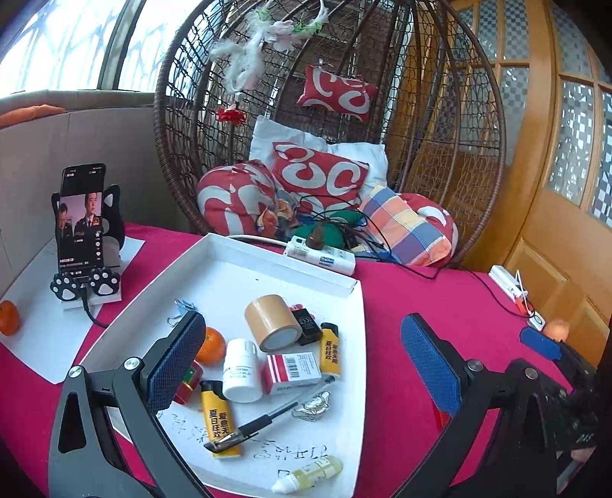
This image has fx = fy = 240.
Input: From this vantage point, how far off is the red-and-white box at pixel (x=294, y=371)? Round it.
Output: 20 cm
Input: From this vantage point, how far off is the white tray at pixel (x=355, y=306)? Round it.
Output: 33 cm
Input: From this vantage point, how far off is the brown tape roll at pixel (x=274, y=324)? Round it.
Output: 23 cm
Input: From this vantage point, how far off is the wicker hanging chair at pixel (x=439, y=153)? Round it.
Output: 76 cm
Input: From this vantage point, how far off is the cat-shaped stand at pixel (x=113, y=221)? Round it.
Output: 26 cm
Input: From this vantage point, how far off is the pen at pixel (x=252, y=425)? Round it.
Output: 15 cm
